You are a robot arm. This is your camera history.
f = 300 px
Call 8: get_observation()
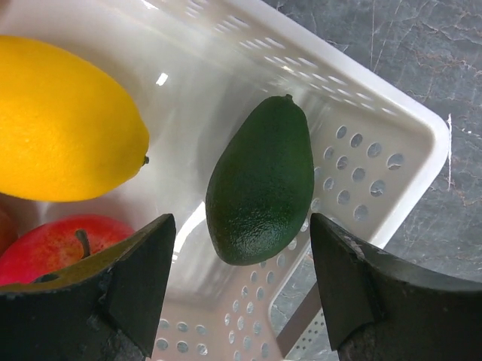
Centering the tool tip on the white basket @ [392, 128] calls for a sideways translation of 2.9 inches to the right.
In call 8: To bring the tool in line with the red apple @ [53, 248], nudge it left.
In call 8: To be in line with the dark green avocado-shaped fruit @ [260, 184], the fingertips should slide 0.4 inches to the right.
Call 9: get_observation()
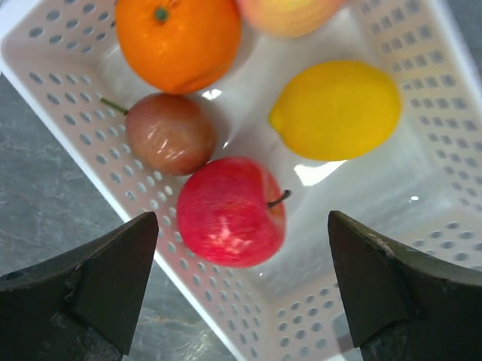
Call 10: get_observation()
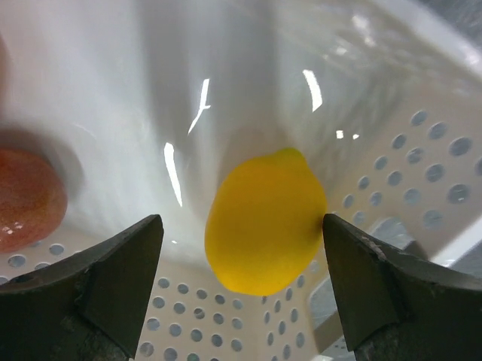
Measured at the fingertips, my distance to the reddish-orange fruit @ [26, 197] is 4.4 inches.
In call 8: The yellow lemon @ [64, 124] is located 3.4 inches from the end effector's fingertips.
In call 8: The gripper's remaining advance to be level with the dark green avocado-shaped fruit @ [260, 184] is 0.4 inches.
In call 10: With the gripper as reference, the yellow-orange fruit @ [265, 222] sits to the right.
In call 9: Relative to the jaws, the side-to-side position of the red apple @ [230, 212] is 0.3 inches to the left.
